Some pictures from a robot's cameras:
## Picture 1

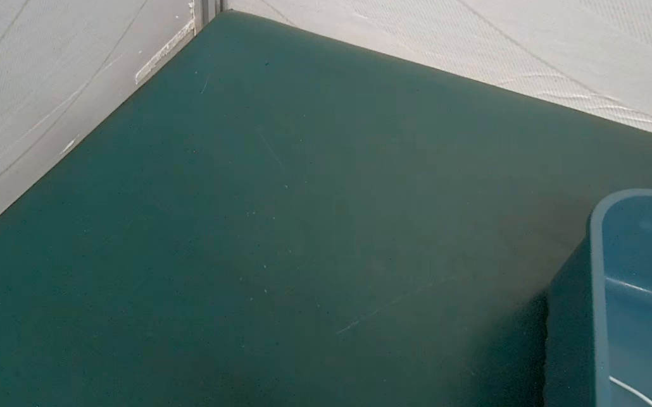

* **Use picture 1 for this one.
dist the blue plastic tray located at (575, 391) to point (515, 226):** 15.0 cm
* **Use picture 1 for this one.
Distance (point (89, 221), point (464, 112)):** 34.3 cm
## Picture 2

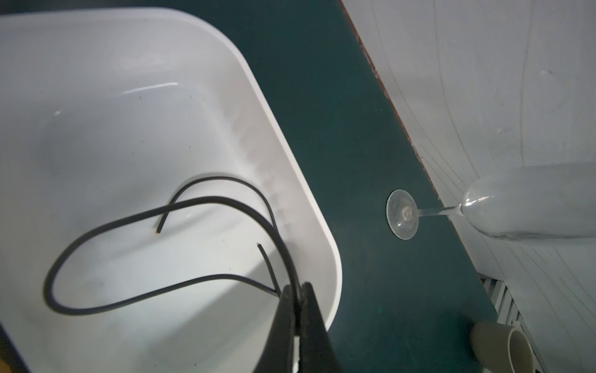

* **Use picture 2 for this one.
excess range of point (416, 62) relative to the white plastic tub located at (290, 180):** 17.3 cm
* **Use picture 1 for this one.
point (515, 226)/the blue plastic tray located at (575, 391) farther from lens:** point (515, 226)
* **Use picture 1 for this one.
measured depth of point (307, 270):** 28.5 cm
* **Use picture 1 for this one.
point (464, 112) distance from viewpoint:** 43.9 cm
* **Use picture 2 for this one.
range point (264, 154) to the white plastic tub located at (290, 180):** 3.5 cm
